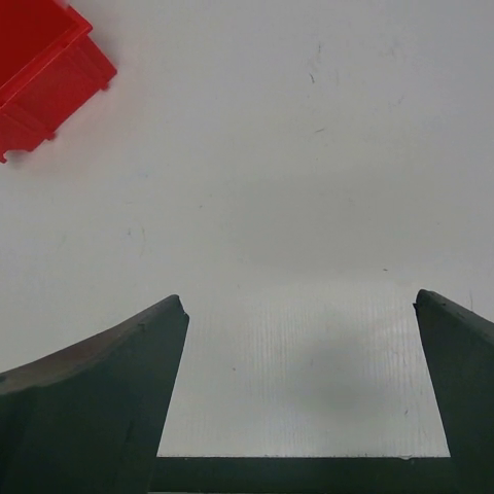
How far must I translate sideways so my jaws align with the red compartment bin located at (18, 86), in inches? Format: JSON Positive means right.
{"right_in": -11.5}
How far ahead of the fingertips is the red compartment bin located at (18, 86), measured along the gripper's pointing direction, in inches? Format: JSON
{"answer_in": 12.2}
